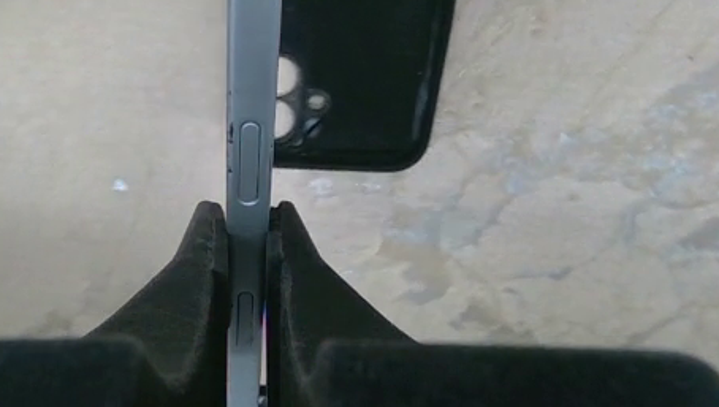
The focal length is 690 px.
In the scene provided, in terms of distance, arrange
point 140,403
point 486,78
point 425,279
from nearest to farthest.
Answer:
point 140,403 → point 486,78 → point 425,279

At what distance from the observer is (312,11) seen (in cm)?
24.6

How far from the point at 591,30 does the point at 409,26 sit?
0.069m

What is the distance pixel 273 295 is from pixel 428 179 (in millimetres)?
198

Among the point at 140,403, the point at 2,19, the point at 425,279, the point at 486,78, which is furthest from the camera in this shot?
the point at 425,279

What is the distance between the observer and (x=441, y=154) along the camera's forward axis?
283 mm

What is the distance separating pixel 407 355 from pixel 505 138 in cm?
25.6

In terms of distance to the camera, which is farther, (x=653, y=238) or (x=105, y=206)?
(x=653, y=238)

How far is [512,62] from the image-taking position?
0.269 metres

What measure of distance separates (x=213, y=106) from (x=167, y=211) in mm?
50

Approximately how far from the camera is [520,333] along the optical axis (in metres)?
0.330

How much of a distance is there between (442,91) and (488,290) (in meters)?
0.096

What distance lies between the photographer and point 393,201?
11.40 inches

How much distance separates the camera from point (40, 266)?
0.280 metres

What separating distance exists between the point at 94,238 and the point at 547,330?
8.08 inches

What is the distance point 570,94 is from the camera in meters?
0.279

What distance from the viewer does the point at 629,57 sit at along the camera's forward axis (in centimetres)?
27.5

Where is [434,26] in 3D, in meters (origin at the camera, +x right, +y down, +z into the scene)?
(0.027, -0.066, 0.257)

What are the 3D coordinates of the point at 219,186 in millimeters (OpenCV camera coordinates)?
(-57, -7, 275)

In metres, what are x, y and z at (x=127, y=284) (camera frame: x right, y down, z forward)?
(-0.100, 0.035, 0.290)

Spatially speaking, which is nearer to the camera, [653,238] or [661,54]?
[661,54]

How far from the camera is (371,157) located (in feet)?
0.910
